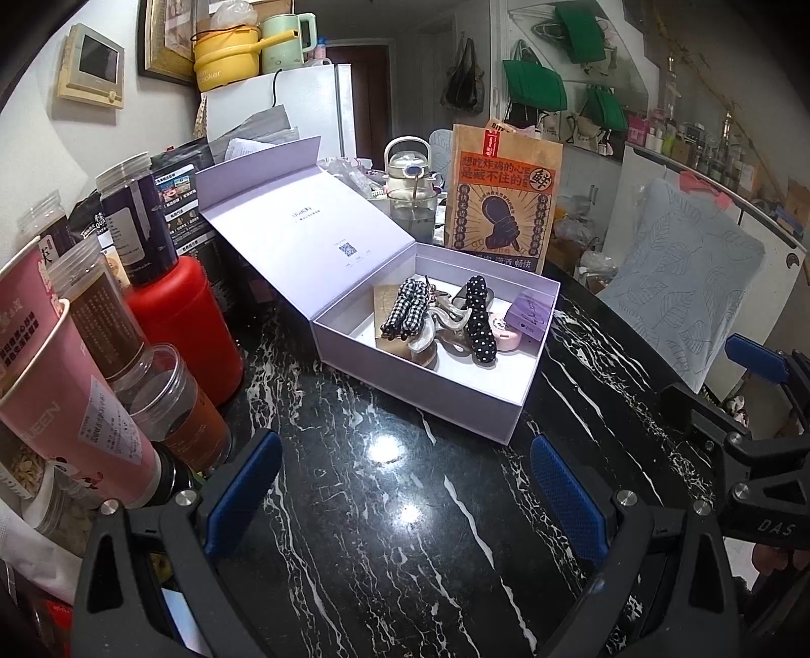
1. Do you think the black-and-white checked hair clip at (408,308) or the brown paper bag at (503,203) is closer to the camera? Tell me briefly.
The closer one is the black-and-white checked hair clip.
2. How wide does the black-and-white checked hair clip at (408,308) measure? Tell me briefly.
About 1.4 in across.
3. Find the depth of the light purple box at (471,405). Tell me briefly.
Maybe 10.0 in.
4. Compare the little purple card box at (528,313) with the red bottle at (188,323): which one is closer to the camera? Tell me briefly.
Closer: the red bottle
